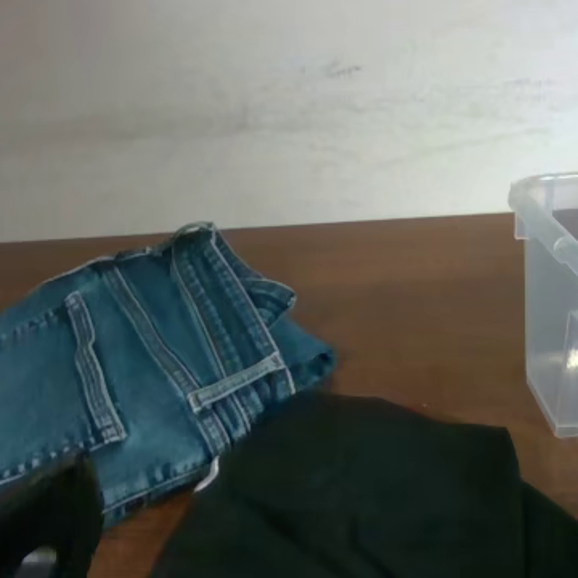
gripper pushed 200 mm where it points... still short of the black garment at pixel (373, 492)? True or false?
False
